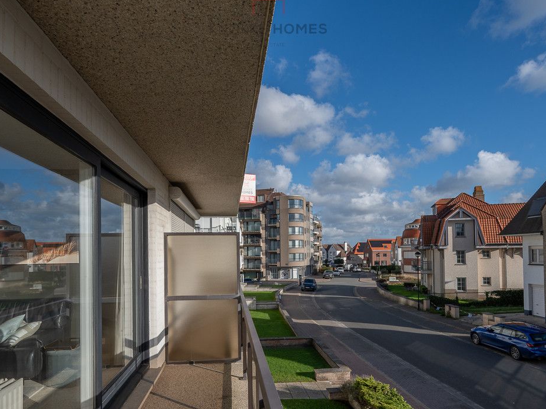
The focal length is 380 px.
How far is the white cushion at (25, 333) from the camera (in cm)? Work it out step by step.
Opposite edges: (5, 344), (41, 321)
Physical size ≈ 28.0 cm
Size in pixels = sqrt((41 - 5)^2 + (344 - 321)^2) = 43 px
Distance = focal length * physical size / size in pixels = 380 * 28.0 / 43 = 247.4 cm
